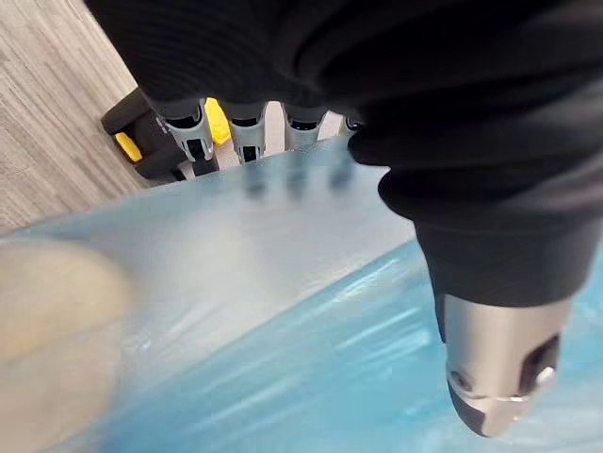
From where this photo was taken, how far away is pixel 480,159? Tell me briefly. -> About 6.4 cm from the camera.
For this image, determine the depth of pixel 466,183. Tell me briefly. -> Approximately 6.4 cm.
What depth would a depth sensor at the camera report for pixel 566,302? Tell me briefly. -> 7.2 cm or so.
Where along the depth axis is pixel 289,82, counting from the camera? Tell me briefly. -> 6.3 cm or so.
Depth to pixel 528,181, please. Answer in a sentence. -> Pixel 528,181 sits about 6.2 cm away.
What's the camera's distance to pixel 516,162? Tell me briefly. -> Looks like 6.3 cm.
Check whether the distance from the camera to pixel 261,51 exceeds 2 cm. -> Yes
